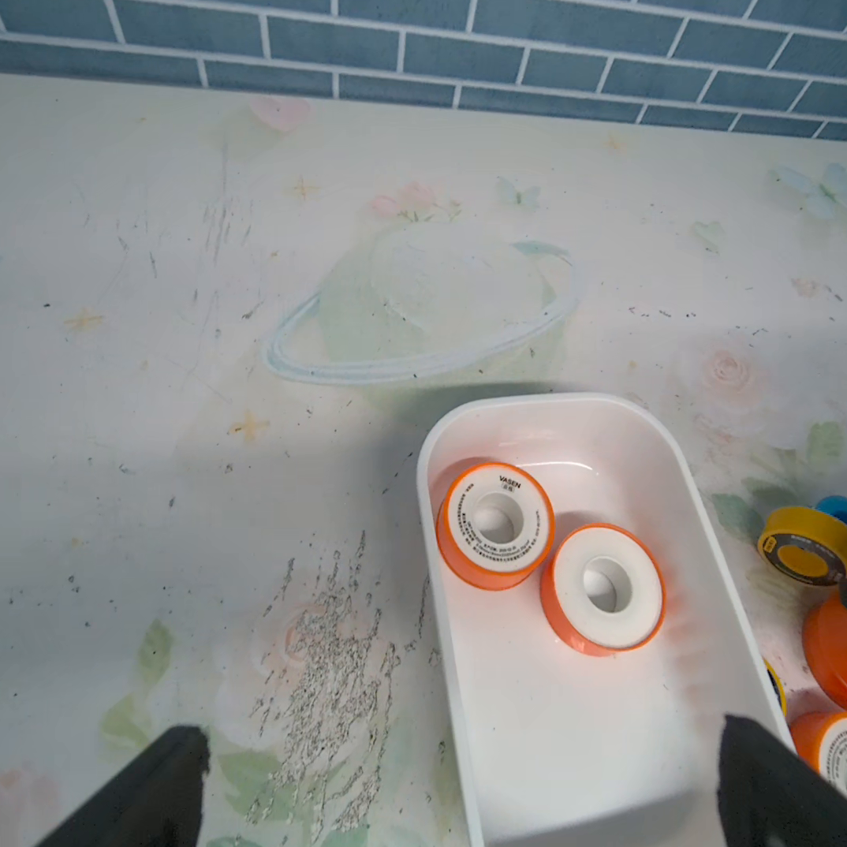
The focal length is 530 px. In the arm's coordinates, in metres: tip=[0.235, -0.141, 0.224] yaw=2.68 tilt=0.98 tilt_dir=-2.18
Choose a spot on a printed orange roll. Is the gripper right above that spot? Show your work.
Printed orange roll: pixel (494, 527)
Where the gripper would land: (373, 732)
Offset right in the picture ~ 0.067 m
Offset up in the picture ~ 0.106 m
Picture right, in the arm's axes = (cos(yaw), sin(yaw)) = (cos(2.68), sin(2.68)) = (-0.895, 0.445)
Picture up, in the arm's axes = (-sin(yaw), cos(yaw)) = (-0.445, -0.895)
Move = offset right * picture right + offset up * picture up = 0.067 * (-0.895, 0.445) + 0.106 * (-0.445, -0.895) = (-0.107, -0.065) m
Target = tip + move = (0.235, -0.141) + (-0.107, -0.065) = (0.128, -0.206) m
Distance to move = sqrt((-0.107)**2 + (-0.065)**2) = 0.125 m
Lined up (within 0.02 m)? 0.125 >= 0.02, so no
